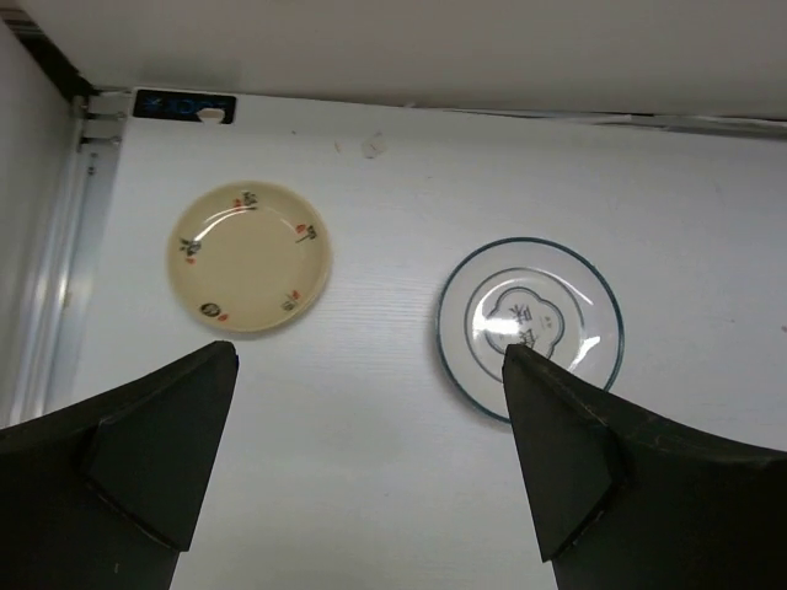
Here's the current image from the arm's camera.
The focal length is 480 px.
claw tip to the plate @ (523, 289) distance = 14.6 in
